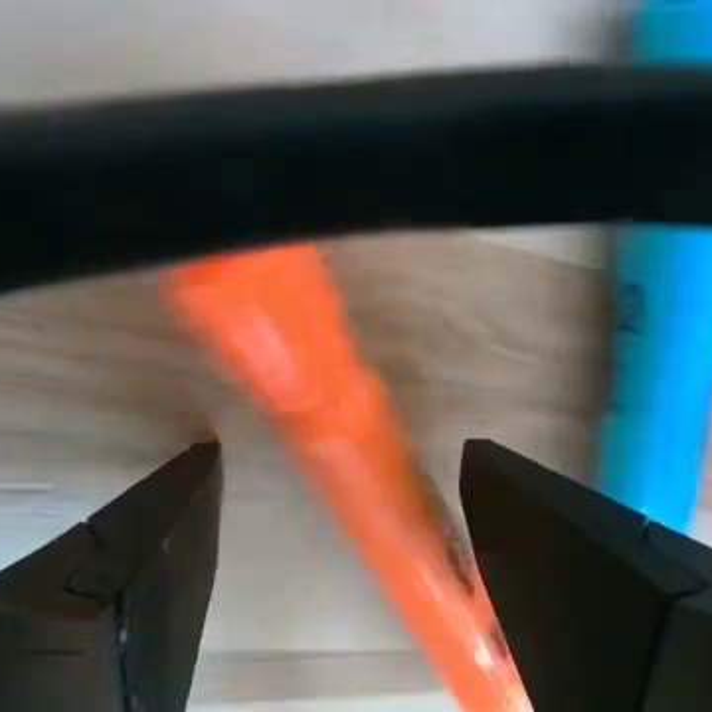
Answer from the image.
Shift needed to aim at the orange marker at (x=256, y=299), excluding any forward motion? 15 mm left, 33 mm up
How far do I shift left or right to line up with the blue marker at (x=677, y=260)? 50 mm right
